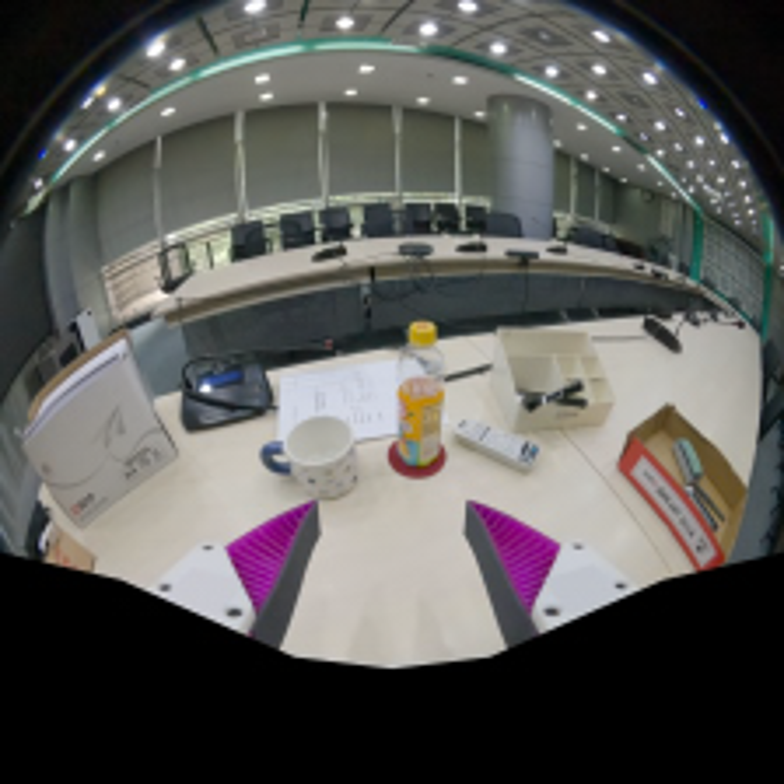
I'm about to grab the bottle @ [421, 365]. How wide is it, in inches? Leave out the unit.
2.0
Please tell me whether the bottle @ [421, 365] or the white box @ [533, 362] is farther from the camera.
white box
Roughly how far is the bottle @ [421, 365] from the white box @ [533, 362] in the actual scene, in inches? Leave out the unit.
11.4
